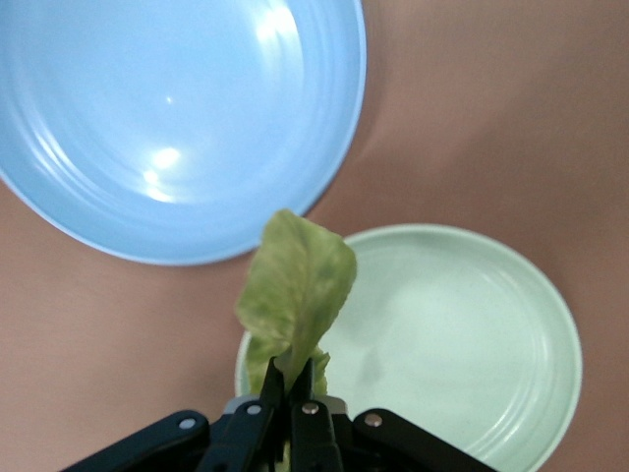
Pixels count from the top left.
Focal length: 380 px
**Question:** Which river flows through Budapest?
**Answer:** The Danube flows through Budapest.

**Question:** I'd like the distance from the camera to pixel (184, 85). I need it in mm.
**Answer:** 200 mm

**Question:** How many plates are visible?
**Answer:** Two plates

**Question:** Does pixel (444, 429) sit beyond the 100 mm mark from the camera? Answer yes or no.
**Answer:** yes

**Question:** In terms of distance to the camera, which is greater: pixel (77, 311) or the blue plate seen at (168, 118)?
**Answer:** pixel (77, 311)

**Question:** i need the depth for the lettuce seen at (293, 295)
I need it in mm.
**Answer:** 156 mm

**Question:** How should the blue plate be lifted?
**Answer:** By the rim, keeping it level

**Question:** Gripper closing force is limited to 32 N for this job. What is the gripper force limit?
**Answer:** The gripper force limit is 32 N.

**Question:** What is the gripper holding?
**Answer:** A green lettuce leaf

